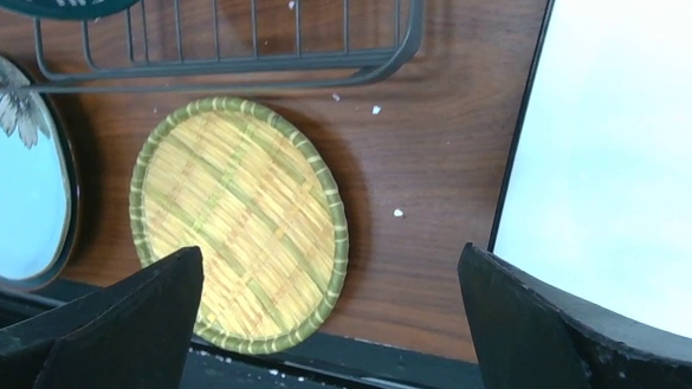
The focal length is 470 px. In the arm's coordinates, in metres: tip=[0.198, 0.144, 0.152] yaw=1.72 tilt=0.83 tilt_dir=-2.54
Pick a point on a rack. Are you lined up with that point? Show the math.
Rack: pixel (231, 21)
Where the gripper would land if lowered vertically: (436, 195)
Offset right in the picture ≈ -0.139 m
Offset up in the picture ≈ 0.110 m
Picture right, in the arm's axes = (cos(yaw), sin(yaw)) = (cos(1.72), sin(1.72)) = (-0.149, 0.989)
Picture up, in the arm's axes = (-sin(yaw), cos(yaw)) = (-0.989, -0.149)
Move = offset right · picture right + offset up · picture up = -0.139 · (-0.149, 0.989) + 0.110 · (-0.989, -0.149) = (-0.088, -0.154) m
Target = tip + move = (0.198, 0.144) + (-0.088, -0.154) = (0.110, -0.010) m
Length of the move = √((-0.088)² + (-0.154)²) = 0.177 m
Lined up (within 0.02 m)? 0.177 ≥ 0.02, so no
